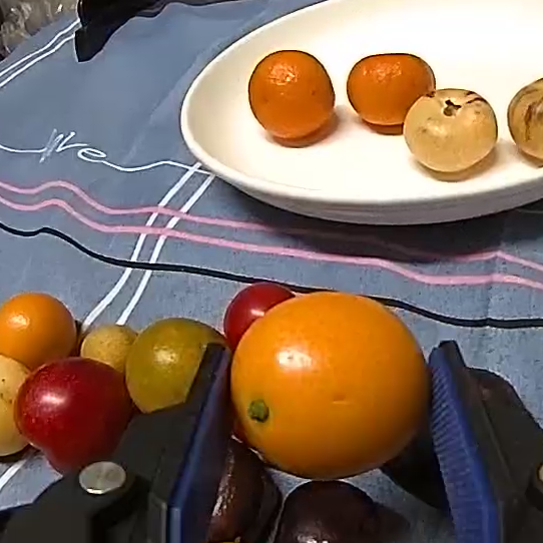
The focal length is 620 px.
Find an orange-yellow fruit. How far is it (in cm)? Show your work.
Location: (291, 89)
Edge pixels: (270, 54), (311, 136)
Span in pixels = √((311 - 270)² + (136 - 54)²) = 92 px
Actual span ≈ 4.7 cm
Distance = focal length · actual span / span in pixels = 620 · 4.7 / 92 = 31.7 cm
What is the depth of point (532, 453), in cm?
8.4
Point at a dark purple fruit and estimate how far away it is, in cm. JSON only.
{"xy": [330, 528], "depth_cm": 14.4}
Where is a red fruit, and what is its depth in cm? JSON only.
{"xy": [73, 406], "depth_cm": 17.6}
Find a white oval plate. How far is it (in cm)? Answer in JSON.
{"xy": [491, 39], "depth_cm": 37.2}
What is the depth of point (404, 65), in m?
0.299
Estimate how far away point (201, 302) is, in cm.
25.1
